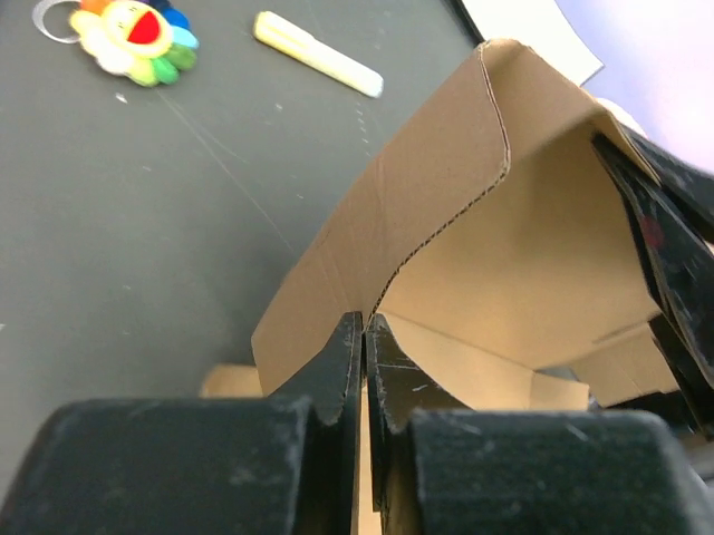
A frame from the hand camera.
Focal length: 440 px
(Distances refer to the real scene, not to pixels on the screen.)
(1) Measure how far point (105, 173) and point (327, 122) are from each other. Roughly is fine.
Solution: Approximately 18 cm.
(2) Compute the depth of point (18, 329) in camera coordinates. Roughly is fine.
Solution: Approximately 23 cm.
(3) Need depth of point (495, 507) from the camera. Roughly is fine.
Solution: Approximately 3 cm.
(4) From the camera's point of view, is point (202, 112) more than 20 cm away? (Y/N)
Solution: Y.
(5) Could you tell me how far apart point (18, 329) and point (102, 95) really are? Roughly is fine.
Solution: Approximately 16 cm.
(6) For this image, determine the depth of point (683, 173). Roughly is fine.
Solution: Approximately 15 cm.
